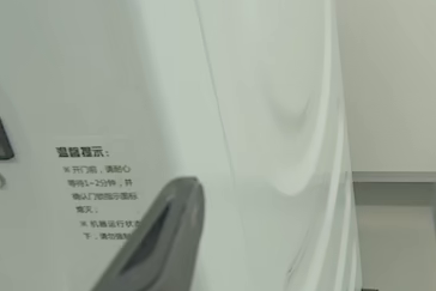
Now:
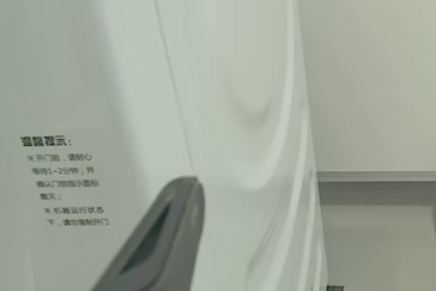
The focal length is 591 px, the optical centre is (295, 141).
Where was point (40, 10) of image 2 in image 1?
[76, 14]
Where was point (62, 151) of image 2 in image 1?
[100, 162]
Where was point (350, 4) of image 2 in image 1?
[387, 0]
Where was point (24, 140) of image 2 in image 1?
[60, 151]
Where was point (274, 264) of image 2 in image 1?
[312, 271]
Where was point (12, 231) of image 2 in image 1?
[47, 242]
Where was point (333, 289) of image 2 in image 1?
out of view
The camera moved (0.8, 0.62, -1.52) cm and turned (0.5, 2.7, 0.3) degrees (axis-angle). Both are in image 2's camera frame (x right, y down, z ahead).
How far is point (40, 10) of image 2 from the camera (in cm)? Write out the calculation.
In image 1: (76, 14)
Lens distortion: small
With the camera's turn undone = (76, 14) rotated by (-0.5, -2.7, -0.3) degrees = (44, 18)
Disparity in y = 18 - 10 = 8 px, too small to triangulate
Depth by eye ~ 20.4 cm
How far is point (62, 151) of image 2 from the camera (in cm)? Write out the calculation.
In image 1: (100, 162)
Lens distortion: small
With the camera's turn undone = (100, 162) rotated by (-0.5, -2.7, -0.3) degrees = (69, 169)
Disparity in y = 169 - 151 = 18 px
Pixels from centre = 169 - 141 = 28 px
Depth = (focal length * move down - pixels from centre * move ahead) / disparity = (591 * 0.62 - 28 * (-1.52)) / 18 = (366.42 - (-42.56)) / 18 = 408.98 / 18 = 22.7 cm
